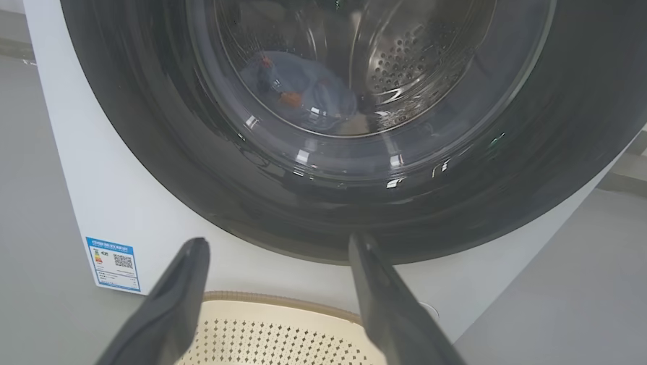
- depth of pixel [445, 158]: 347 mm
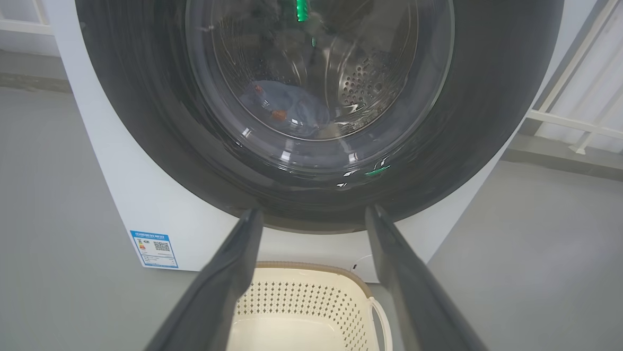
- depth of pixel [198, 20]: 260 mm
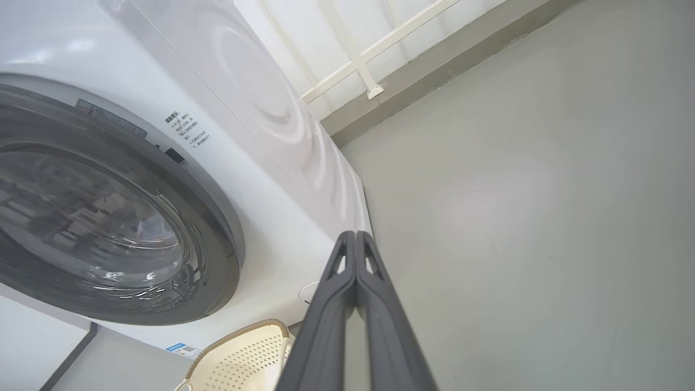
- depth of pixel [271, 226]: 411 mm
